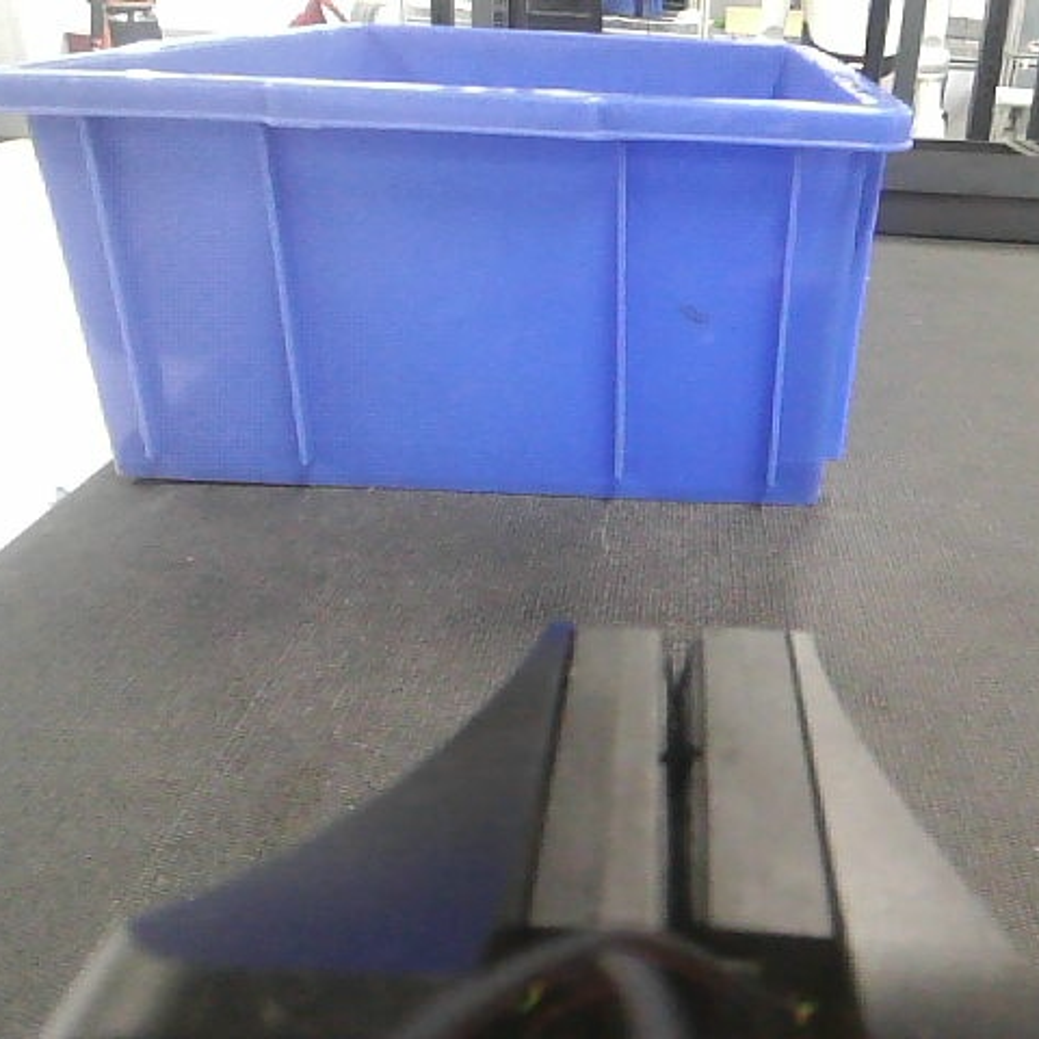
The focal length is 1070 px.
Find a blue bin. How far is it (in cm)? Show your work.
Location: (466, 284)
Edges: (61, 243), (870, 276)
Size in pixels = sqrt((870 - 61)^2 + (276 - 243)^2) = 810 px
Real size ≈ 31.8 cm
Distance from the camera = focal length * real size / size in pixels = 1070 * 31.8 / 810 = 42.0 cm
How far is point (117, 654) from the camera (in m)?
0.35
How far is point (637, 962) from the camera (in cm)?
6.5
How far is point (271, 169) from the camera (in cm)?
40.3
